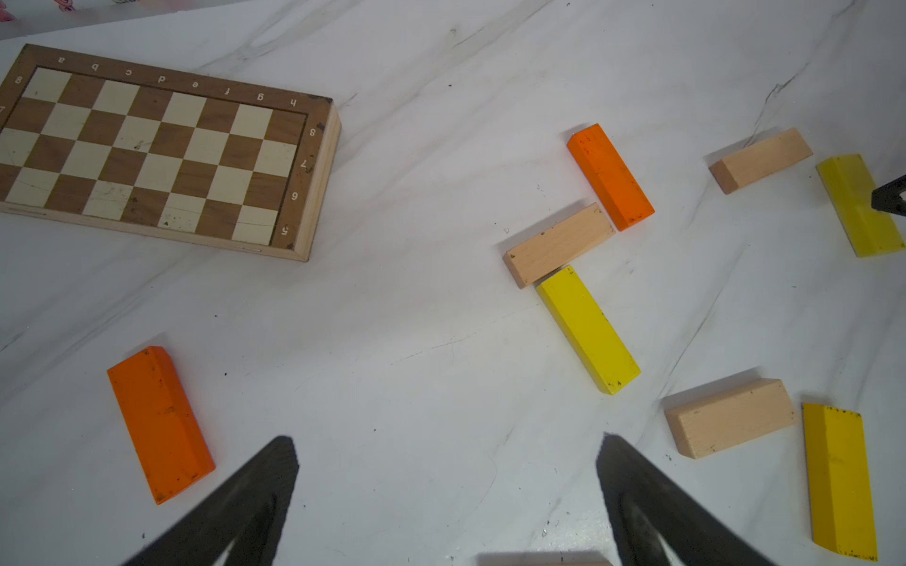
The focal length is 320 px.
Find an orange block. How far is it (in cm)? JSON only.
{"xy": [174, 456], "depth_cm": 19.9}
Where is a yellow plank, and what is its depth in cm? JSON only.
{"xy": [611, 366], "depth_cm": 23.0}
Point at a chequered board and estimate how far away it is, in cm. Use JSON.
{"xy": [139, 154], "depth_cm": 22.9}
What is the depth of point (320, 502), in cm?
21.0
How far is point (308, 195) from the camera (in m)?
0.231
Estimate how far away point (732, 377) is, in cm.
24.9
